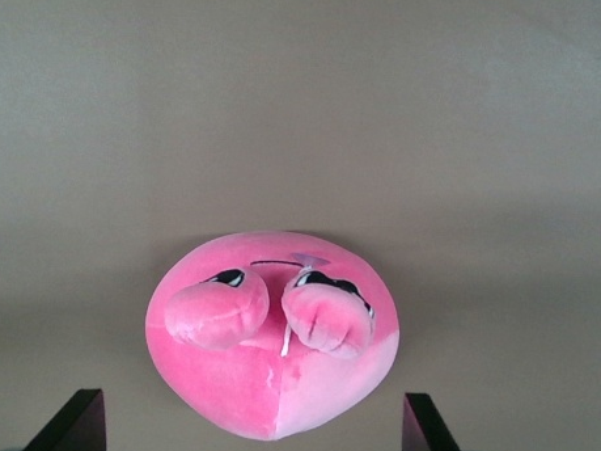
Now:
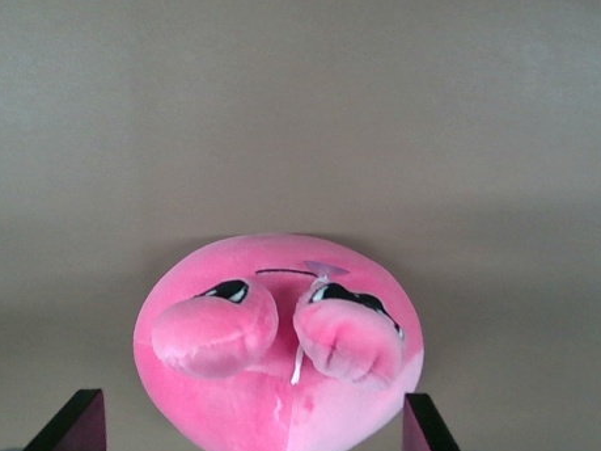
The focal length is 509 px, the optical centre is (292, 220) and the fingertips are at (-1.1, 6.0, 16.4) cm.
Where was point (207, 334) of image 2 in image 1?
[210, 311]
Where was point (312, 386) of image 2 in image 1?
[298, 358]
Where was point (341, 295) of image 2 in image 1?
[321, 280]
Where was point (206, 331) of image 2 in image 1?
[210, 309]
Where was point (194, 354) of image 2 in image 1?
[200, 328]
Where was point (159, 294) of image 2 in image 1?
[167, 283]
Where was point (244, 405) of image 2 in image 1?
[241, 376]
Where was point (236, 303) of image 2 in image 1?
[234, 287]
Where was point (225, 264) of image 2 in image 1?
[225, 257]
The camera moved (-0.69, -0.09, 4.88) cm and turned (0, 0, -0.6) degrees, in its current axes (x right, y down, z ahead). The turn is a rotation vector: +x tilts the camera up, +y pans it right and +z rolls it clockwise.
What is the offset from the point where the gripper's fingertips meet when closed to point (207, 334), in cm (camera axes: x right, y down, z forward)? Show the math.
Same point in image 1: (210, 311)
Lens distortion: small
With the camera's turn undone = (210, 311) rotated by (0, 0, 0.6) degrees = (209, 310)
Shift in y = 310 - 334 = -24 px
Pixels from centre = 310 - 220 = 90 px
Depth = (focal length * move down - pixels from centre * move ahead) / shift = (509 * (-0.09) - 90 * 4.88) / (-24) = (-45.81 - 439.2) / (-24) = -485.01 / (-24) = 20.2 cm
Right of the camera = (x - centre x) * depth / focal length = (207 - 292) * 20.2 / 509 = -3.4 cm
Down from the camera = (y - centre y) * depth / focal length = (334 - 220) * 20.2 / 509 = 4.5 cm
Offset = (right, down, depth) - fingertips = (-3.4, 4.5, 20.2) - (-1.1, 6.0, 16.4) = (-2.3, -1.5, 3.8) cm
Between the fingers? no
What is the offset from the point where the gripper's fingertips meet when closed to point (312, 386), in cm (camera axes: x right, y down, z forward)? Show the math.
Same point in image 1: (298, 358)
Lens distortion: small
With the camera's turn undone = (298, 358) rotated by (0, 0, 0.6) degrees = (297, 358)
Shift in y = 358 - 386 = -28 px
Pixels from centre = 358 - 220 = 138 px
Depth = (focal length * move down - pixels from centre * move ahead) / shift = (509 * (-0.09) - 138 * 4.88) / (-28) = (-45.81 - 673.44) / (-28) = -719.25 / (-28) = 25.7 cm
Right of the camera = (x - centre x) * depth / focal length = (312 - 292) * 25.7 / 509 = 1.0 cm
Down from the camera = (y - centre y) * depth / focal length = (386 - 220) * 25.7 / 509 = 8.4 cm
Offset = (right, down, depth) - fingertips = (1.0, 8.4, 25.7) - (-1.1, 6.0, 16.4) = (2.1, 2.4, 9.3) cm
Between the fingers? no
